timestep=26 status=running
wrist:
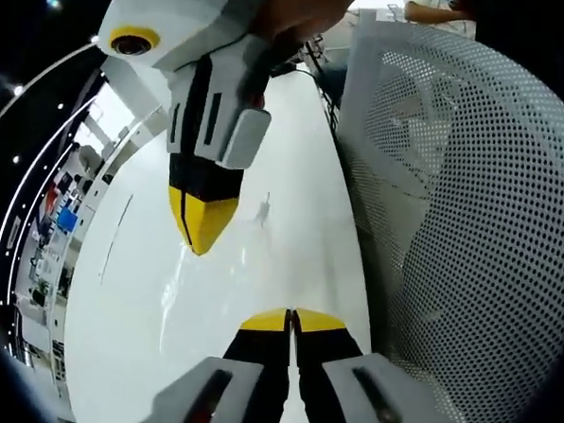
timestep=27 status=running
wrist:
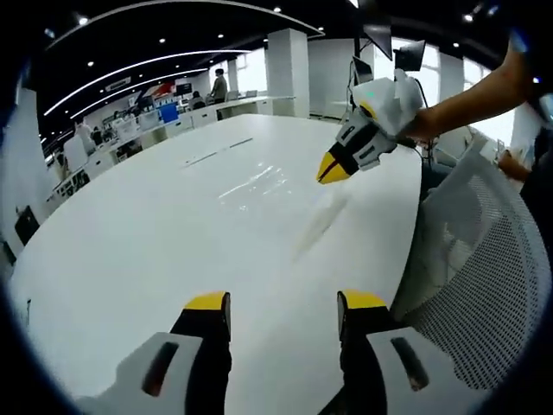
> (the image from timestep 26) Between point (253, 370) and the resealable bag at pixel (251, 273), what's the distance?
~15.1 cm.
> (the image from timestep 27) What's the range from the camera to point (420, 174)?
~40.6 cm.
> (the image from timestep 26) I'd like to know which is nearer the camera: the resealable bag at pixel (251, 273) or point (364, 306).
Point (364, 306).
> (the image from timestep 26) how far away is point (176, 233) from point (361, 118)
~30.4 cm.
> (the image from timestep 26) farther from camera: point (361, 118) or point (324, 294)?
Point (361, 118).
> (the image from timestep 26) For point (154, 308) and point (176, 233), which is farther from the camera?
Point (176, 233).
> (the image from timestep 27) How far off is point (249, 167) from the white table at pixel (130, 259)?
~34.7 cm.
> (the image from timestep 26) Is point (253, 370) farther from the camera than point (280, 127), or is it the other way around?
Point (280, 127).
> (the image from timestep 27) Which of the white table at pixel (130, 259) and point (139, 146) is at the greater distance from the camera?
Point (139, 146).
